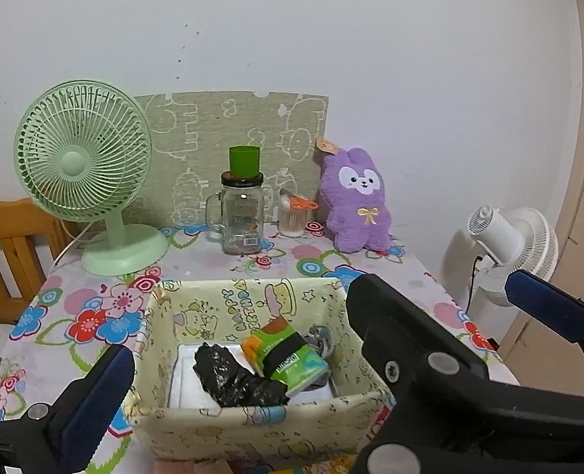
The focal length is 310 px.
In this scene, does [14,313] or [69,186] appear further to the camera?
[14,313]

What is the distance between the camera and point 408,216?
774mm

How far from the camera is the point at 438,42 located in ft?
1.874

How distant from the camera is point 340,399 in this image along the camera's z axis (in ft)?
0.629

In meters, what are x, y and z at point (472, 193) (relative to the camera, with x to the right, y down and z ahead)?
(0.538, -0.136, 0.792)

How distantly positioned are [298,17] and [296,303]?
0.544 metres

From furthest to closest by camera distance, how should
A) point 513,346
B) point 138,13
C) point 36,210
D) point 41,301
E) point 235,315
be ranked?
1. point 513,346
2. point 36,210
3. point 138,13
4. point 41,301
5. point 235,315

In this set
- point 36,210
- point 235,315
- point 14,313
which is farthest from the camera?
point 14,313

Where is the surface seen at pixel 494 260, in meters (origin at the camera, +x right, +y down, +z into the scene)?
(0.552, 0.052, 0.698)

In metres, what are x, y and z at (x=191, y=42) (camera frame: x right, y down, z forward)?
(-0.179, -0.380, 0.480)

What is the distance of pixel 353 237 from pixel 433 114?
398 mm

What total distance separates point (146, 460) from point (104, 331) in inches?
7.89

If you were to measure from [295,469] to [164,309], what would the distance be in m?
0.199

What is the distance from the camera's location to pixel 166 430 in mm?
167

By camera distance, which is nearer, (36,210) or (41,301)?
(41,301)

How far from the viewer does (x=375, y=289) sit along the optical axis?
0.086m

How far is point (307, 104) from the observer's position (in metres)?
0.593

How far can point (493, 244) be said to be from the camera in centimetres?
66.4

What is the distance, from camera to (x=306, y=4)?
48.8cm

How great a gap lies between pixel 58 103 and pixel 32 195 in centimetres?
15.0

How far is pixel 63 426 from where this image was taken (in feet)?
0.168

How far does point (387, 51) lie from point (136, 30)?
20.53 inches

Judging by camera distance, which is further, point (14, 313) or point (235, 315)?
point (14, 313)
